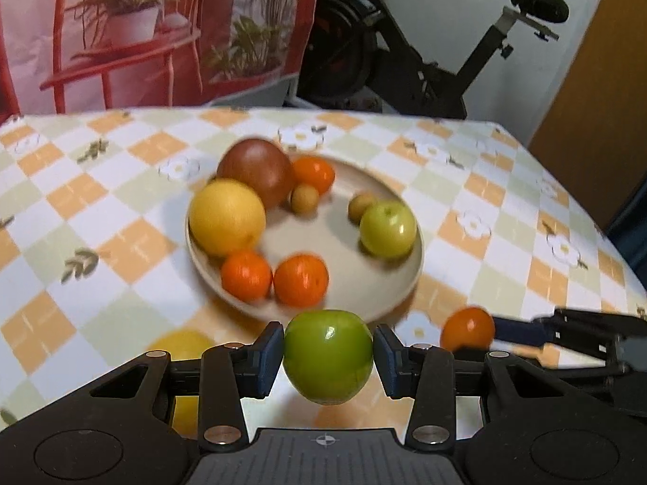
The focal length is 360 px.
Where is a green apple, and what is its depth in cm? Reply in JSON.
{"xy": [327, 344], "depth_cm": 14.5}
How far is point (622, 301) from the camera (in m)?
0.331
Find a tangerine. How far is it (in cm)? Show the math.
Location: (300, 278)
Endpoints: (273, 280), (328, 280)
Apparent size = 328 - 273 = 55 px
Real size ≈ 3.7 cm
Distance from the camera = focal length × real size / apparent size = 360 × 3.7 / 55 = 24.2 cm
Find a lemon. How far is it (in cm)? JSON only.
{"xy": [227, 214], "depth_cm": 23.8}
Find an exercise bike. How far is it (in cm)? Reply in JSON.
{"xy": [345, 60], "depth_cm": 123.2}
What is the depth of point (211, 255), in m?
0.253
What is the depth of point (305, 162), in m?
0.324
